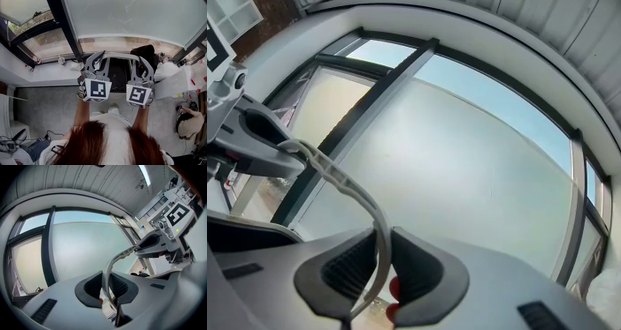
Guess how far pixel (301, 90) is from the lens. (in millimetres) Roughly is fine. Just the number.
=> 881
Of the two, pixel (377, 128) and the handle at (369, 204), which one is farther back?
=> pixel (377, 128)
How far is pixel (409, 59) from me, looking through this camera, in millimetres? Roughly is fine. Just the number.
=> 823
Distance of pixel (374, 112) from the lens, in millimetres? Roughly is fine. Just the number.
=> 719
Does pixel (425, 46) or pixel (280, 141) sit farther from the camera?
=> pixel (425, 46)
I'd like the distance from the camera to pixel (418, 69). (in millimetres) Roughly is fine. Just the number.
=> 950
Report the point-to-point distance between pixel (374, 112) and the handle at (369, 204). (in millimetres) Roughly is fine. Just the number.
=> 729
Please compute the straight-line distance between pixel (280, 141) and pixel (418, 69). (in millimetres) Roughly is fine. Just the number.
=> 1142
